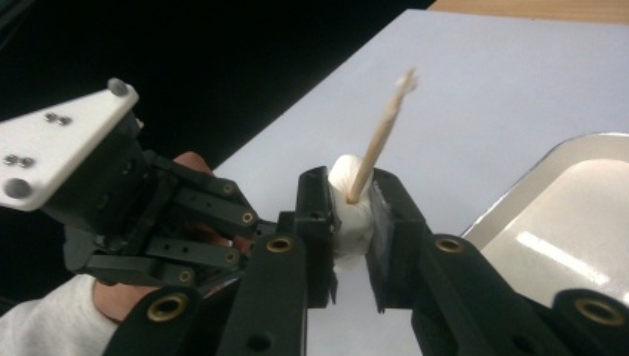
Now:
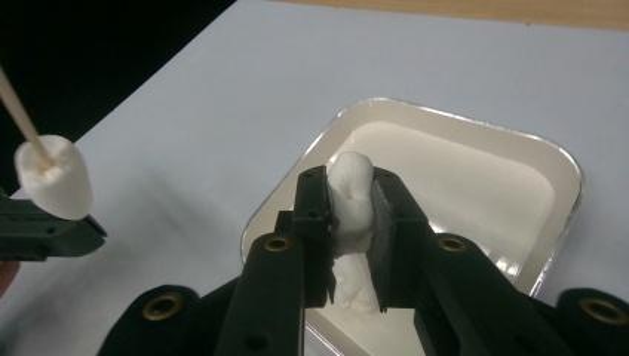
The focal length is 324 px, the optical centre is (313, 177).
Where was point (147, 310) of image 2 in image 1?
on the gripper
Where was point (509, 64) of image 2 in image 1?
out of view
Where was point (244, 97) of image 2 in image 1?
[420, 113]
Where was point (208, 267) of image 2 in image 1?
hidden
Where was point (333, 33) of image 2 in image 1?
[528, 49]
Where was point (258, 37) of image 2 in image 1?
[432, 51]
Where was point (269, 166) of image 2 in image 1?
[457, 192]
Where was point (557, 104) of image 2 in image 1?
out of view
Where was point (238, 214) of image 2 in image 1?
hidden
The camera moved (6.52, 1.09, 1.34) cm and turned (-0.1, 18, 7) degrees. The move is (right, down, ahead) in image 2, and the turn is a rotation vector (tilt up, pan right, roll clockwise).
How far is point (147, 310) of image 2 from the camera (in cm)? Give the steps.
In image 1: it moves with the camera, so can't triangulate
Depth ≈ 5.5 cm
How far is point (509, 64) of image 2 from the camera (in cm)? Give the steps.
In image 1: out of view, so can't triangulate
Depth ≈ 23.0 cm
